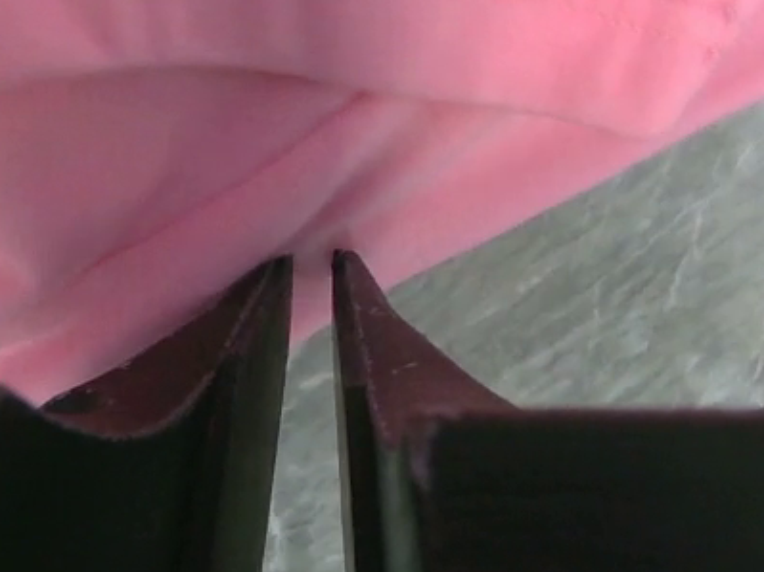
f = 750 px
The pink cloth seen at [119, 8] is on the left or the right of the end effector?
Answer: left
